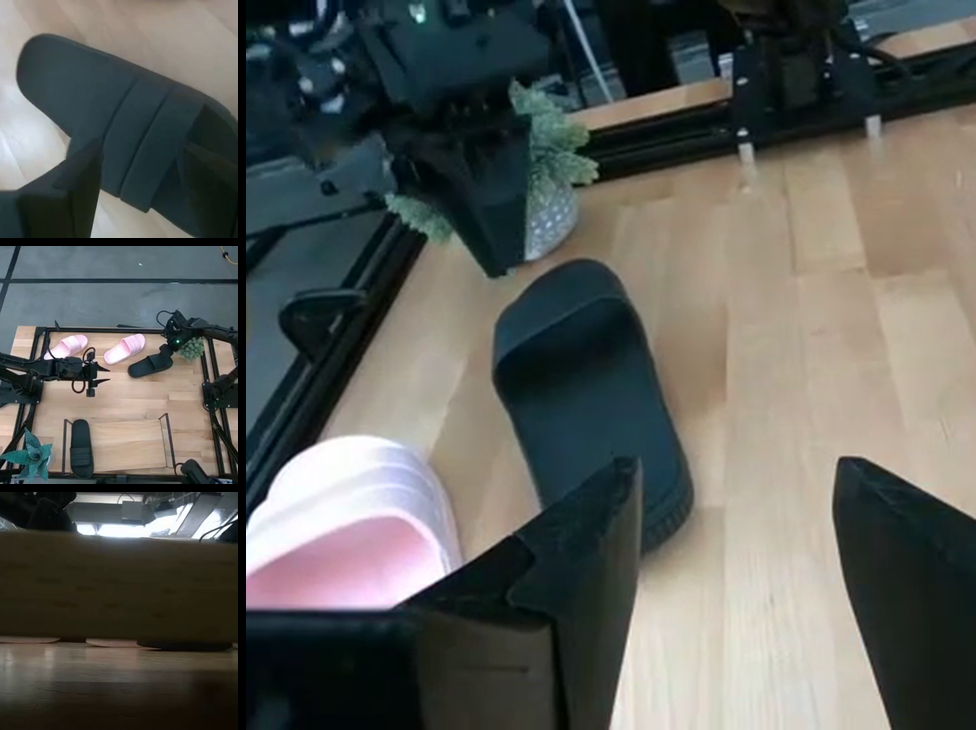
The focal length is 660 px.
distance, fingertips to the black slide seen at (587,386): 275 mm.
